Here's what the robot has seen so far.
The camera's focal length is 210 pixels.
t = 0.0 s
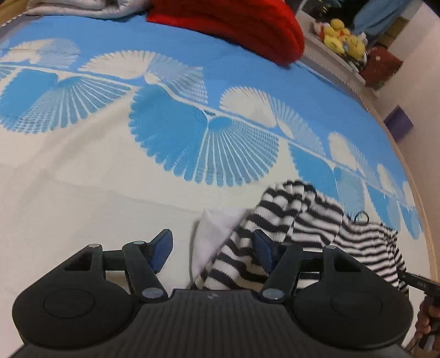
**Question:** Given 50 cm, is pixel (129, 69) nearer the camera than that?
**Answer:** yes

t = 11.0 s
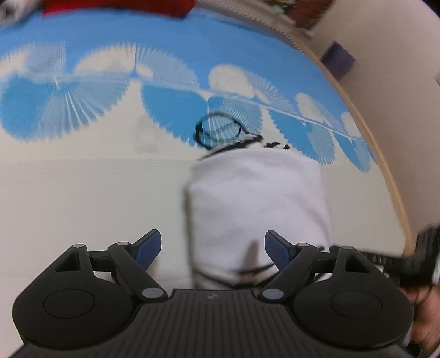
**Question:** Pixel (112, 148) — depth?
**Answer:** I'd estimate 25.9 cm.

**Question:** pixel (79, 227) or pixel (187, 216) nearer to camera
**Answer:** pixel (79, 227)

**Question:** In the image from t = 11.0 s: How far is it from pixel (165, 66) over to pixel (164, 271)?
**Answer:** Looks like 41.2 cm.

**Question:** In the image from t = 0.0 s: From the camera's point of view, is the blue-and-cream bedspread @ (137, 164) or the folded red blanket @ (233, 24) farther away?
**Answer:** My answer is the folded red blanket.

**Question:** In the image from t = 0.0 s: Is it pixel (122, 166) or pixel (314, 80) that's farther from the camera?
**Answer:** Pixel (314, 80) is further away.

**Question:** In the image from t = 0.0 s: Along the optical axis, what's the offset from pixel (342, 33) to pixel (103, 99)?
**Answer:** Looks like -66.1 cm.

